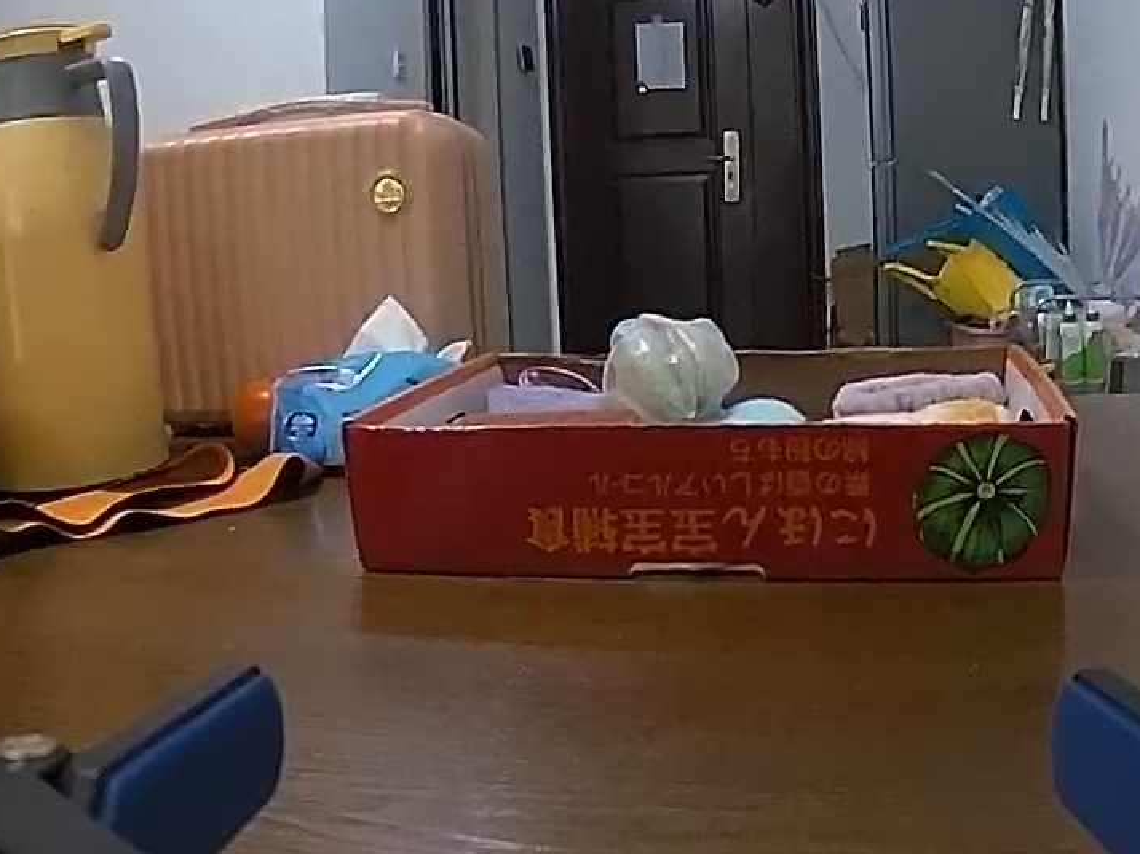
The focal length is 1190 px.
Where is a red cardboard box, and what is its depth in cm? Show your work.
Pixel: (451, 489)
Edge pixels: (347, 474), (1072, 461)
Size in the image = √((1072 - 347)² + (474 - 461)²) = 725 px
True size ≈ 31.8 cm
Depth = focal length × true size / size in the image = 1190 × 31.8 / 725 = 52.2 cm
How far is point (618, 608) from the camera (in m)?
0.480
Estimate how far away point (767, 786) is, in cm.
33.1
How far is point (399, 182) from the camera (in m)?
0.819
